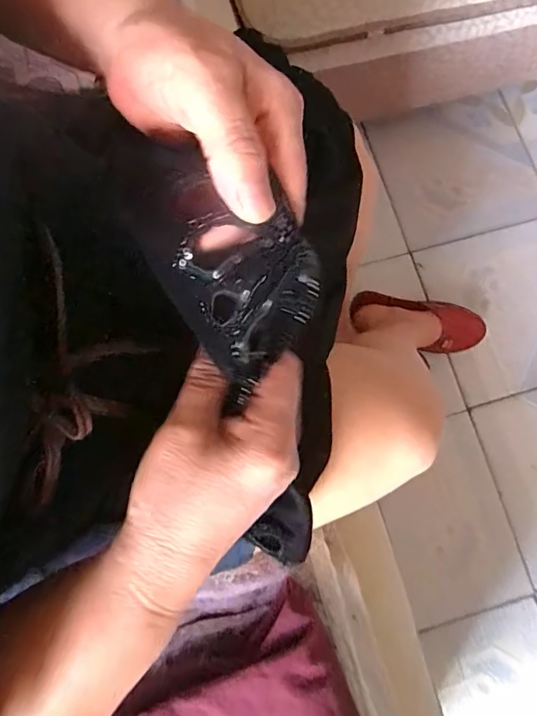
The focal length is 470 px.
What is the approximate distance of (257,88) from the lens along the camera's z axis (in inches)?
6.66

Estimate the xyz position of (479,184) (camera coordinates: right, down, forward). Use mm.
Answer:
(410, -347, 889)

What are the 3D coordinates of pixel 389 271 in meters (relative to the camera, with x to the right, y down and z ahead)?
(0.221, -0.168, 0.856)

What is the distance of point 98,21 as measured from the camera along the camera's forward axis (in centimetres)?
17.5

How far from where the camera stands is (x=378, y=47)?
0.625m

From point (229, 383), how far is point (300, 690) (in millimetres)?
247

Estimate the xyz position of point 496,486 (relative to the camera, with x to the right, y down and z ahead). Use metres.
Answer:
(0.373, 0.198, 0.826)

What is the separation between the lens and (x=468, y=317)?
0.809 meters

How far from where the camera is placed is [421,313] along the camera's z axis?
76.4 centimetres

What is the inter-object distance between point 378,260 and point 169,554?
0.739 m

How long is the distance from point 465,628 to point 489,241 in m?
0.641

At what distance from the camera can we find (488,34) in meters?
0.645

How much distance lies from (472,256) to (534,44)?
35.5 cm

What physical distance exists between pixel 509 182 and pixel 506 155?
5.7 cm

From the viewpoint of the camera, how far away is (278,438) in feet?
0.714

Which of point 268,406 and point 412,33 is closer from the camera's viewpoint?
point 268,406

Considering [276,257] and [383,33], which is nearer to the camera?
[276,257]

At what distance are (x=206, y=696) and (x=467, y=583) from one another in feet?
1.861

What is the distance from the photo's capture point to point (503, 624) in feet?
2.656

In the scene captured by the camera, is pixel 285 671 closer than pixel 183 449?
No

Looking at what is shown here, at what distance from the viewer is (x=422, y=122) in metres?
0.895

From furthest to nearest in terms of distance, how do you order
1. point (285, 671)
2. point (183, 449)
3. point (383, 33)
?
point (383, 33)
point (285, 671)
point (183, 449)

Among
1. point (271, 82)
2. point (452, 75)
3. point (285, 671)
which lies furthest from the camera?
point (452, 75)
